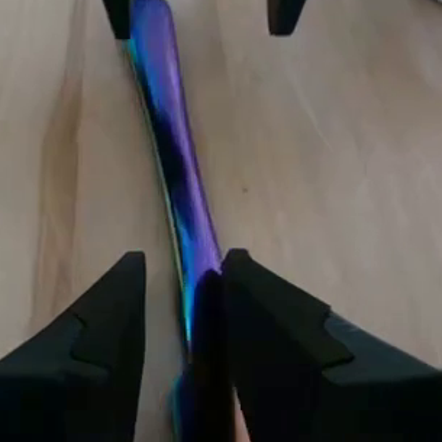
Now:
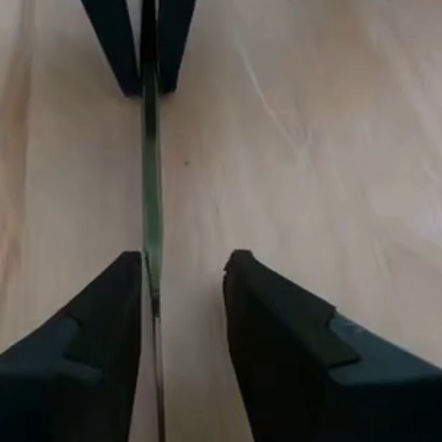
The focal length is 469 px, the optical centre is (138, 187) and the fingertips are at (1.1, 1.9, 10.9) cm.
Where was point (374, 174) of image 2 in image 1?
[439, 216]
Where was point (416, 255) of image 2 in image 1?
out of view
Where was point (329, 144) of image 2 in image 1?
[391, 181]
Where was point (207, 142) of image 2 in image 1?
[266, 171]
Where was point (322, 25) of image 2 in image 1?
[375, 62]
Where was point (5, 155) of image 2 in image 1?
[54, 173]
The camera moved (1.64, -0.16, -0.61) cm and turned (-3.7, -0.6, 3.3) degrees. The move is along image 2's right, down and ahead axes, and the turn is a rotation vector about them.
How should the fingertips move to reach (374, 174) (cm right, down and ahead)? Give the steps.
Match in image 1: (439, 216)
Lens distortion: small
Without the rotation = (439, 216) rotated by (3.7, 0.6, -3.3) degrees = (446, 168)
Parallax in x = 446 - 374 = 72 px
Pixels from centre = 446 - 138 = 308 px
Depth = (focal length × move right - pixels from centre × move ahead) / parallax = (469 × 1.64 - 308 × (-0.61)) / 72 = (769.16 - (-187.88)) / 72 = 957.04 / 72 = 13.3 cm
Right of the camera = (x - centre x) × depth / focal length = (374 - 138) × 13.3 / 469 = 6.7 cm
Down from the camera = (y - centre y) × depth / focal length = (174 - 187) × 13.3 / 469 = -0.4 cm
From the fingertips = (right, down, depth) - fingertips = (6.7, -0.4, 13.3) - (1.1, 1.9, 10.9) = (5.6, -2.3, 2.4) cm
Between the fingers? no
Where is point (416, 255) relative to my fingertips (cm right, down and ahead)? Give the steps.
Match in image 1: out of view, so can't triangulate
Depth ≈ 11.9 cm
Right of the camera = (x - centre x) × depth / focal length = (416 - 138) × 11.9 / 469 = 7.1 cm
Down from the camera = (y - centre y) × depth / focal length = (255 - 187) × 11.9 / 469 = 1.7 cm
From the fingertips = (right, down, depth) - fingertips = (7.1, 1.7, 11.9) - (1.1, 1.9, 10.9) = (6.0, -0.2, 1.0) cm
Between the fingers? no
